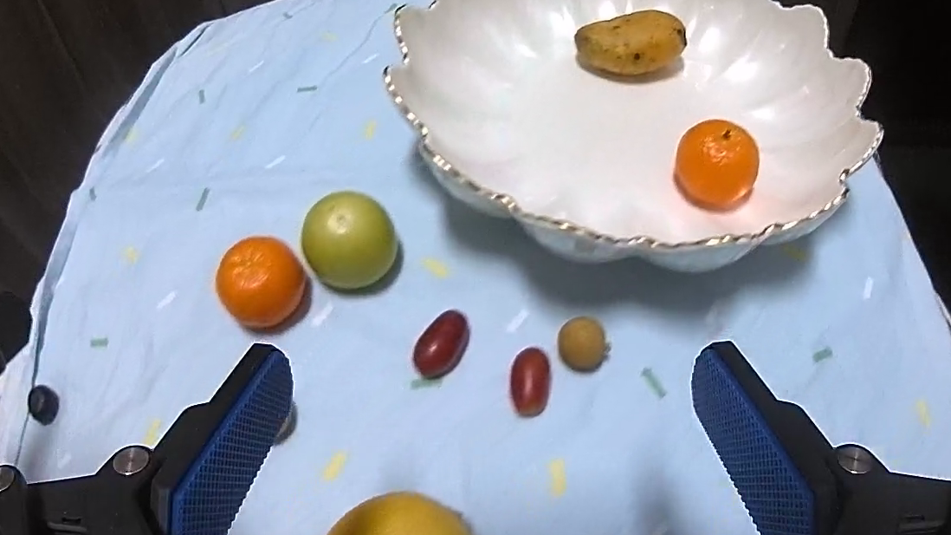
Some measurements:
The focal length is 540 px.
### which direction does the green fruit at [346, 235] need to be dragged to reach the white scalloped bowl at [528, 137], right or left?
right

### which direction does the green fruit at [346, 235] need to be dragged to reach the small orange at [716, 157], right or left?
right

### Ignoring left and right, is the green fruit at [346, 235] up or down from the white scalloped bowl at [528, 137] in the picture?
down

